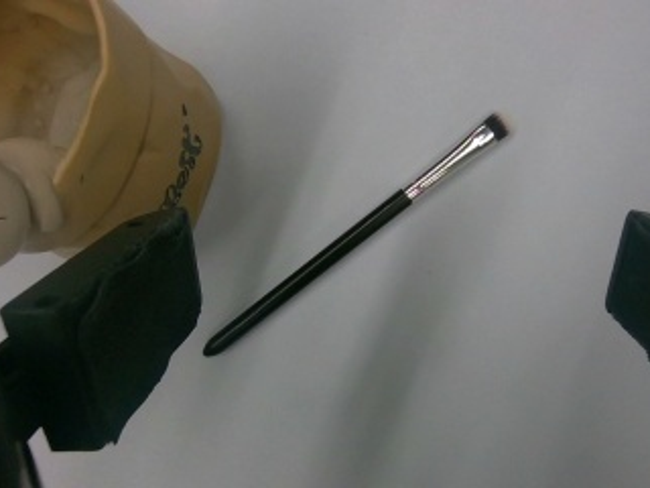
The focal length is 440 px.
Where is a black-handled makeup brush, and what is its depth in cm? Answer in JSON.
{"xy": [492, 131], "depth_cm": 17.2}
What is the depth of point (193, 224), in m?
0.17
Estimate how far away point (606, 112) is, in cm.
17.2
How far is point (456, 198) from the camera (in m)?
0.18
